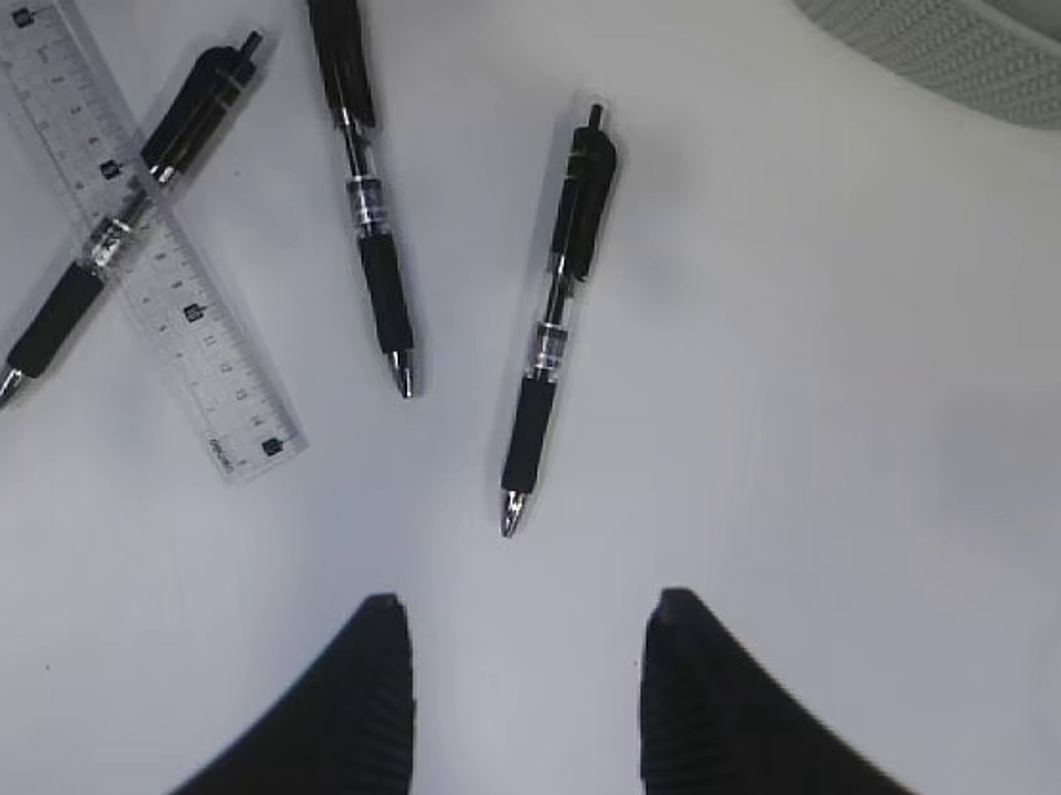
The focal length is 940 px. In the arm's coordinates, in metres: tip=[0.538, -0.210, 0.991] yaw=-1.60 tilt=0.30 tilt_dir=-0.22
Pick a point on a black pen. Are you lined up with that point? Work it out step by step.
Black pen: pixel (593, 153)
Spot straight below the gripper: (477, 422)
Offset right in the image: about 0.038 m
Offset up in the image: about 0.088 m
Image right, in the arm's axes = (cos(yaw), sin(yaw)) = (cos(-1.60), sin(-1.60)) = (-0.029, -1.000)
Image up, in the arm's axes = (-sin(yaw), cos(yaw)) = (1.000, -0.029)
Move = offset right * image right + offset up * image up = 0.038 * (-0.029, -1.000) + 0.088 * (1.000, -0.029) = (0.087, -0.041) m
Target = tip + move = (0.538, -0.210) + (0.087, -0.041) = (0.625, -0.251) m
Distance to move = sqrt(0.087^2 + (-0.041)^2) = 0.096 m
Lined up (within 0.02 m)? 0.096 >= 0.02, so no
